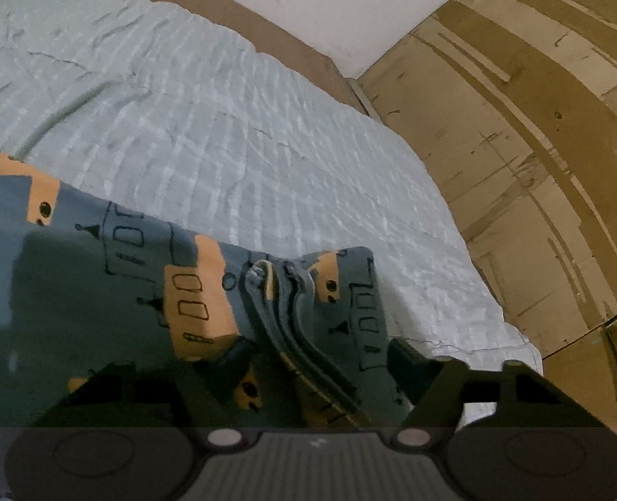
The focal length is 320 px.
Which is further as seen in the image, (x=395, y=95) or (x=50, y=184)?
(x=395, y=95)

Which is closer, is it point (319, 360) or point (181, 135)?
point (319, 360)

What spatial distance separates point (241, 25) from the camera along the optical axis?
0.766 meters

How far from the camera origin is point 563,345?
20.08 inches

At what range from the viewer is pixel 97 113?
0.620 ft

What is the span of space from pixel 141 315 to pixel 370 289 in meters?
0.129

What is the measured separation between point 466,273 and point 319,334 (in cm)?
41.7

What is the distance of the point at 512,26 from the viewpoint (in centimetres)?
75.8

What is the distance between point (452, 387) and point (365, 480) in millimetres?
45

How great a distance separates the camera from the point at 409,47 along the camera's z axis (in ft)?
3.706

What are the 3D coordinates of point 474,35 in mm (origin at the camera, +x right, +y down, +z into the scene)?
(603, -814, 882)

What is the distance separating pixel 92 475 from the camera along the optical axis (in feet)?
0.127

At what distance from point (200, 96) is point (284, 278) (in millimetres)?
212

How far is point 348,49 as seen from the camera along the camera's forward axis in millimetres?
1226

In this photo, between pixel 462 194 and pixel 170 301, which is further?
pixel 462 194

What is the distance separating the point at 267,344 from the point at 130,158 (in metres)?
0.152

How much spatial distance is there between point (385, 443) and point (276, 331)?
4.76 inches

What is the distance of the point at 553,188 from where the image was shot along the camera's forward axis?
0.611 meters

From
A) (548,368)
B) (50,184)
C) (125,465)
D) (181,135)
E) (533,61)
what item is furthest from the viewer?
(533,61)

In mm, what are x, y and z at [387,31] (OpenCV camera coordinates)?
(338, -980, 1160)

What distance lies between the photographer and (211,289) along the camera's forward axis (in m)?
0.167

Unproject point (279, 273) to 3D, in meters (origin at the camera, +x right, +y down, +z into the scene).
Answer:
(-0.018, 0.014, 0.196)

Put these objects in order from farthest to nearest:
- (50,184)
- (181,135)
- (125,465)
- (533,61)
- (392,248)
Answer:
1. (533,61)
2. (392,248)
3. (181,135)
4. (50,184)
5. (125,465)
